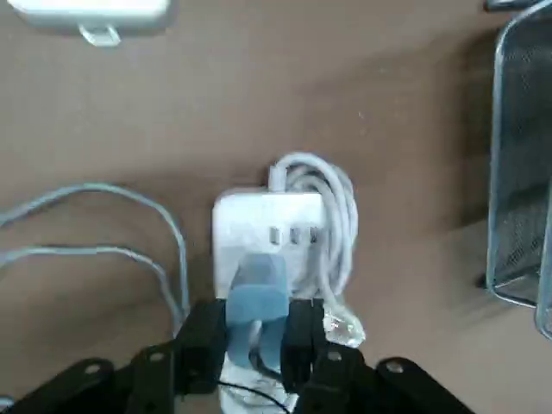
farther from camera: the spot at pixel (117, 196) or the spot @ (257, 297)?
the spot at pixel (117, 196)

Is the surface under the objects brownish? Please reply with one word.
Yes

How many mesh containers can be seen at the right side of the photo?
There is one mesh container.

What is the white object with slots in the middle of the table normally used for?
It is normally used to supply electricity to devices that are plugged into it.

